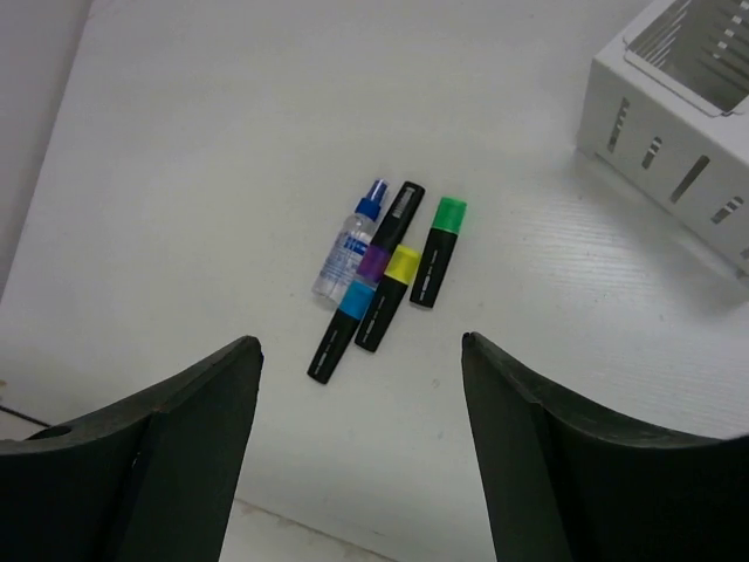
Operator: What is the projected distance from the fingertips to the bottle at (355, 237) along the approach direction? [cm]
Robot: 25 centimeters or so.
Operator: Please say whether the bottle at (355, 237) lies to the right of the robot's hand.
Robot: No.
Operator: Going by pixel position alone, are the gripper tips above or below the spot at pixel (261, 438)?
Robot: The gripper tips appear above the spot at pixel (261, 438) in the image.
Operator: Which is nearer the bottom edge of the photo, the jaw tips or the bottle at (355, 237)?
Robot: The jaw tips are nearer the bottom of the photo than the bottle at (355, 237).
